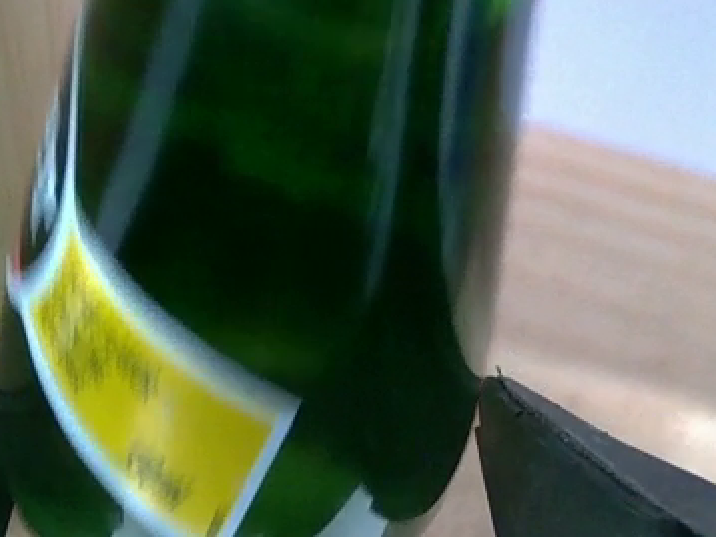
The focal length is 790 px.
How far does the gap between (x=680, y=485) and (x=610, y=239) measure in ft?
0.548

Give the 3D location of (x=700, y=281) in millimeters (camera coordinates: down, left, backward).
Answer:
(4, -105, -251)

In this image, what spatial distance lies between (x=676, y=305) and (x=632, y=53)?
0.270 ft

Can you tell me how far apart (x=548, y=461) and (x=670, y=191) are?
185 millimetres

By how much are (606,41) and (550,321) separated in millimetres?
97

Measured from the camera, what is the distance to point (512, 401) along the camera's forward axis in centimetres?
13.3

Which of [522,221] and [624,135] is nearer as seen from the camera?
[522,221]

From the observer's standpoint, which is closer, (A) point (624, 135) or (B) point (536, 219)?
(B) point (536, 219)

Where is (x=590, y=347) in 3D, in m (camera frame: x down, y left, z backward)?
(0.022, -0.065, -0.226)

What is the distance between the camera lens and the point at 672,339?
23.4 centimetres

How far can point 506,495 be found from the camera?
134mm

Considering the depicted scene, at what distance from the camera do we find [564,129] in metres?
0.280

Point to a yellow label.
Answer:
[149, 401]

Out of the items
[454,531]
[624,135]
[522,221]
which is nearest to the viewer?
[454,531]

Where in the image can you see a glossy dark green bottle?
(287, 173)

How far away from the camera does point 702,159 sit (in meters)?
0.280

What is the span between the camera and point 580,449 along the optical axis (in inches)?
4.16

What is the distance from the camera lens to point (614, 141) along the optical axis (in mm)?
280

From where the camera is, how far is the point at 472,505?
0.189 metres
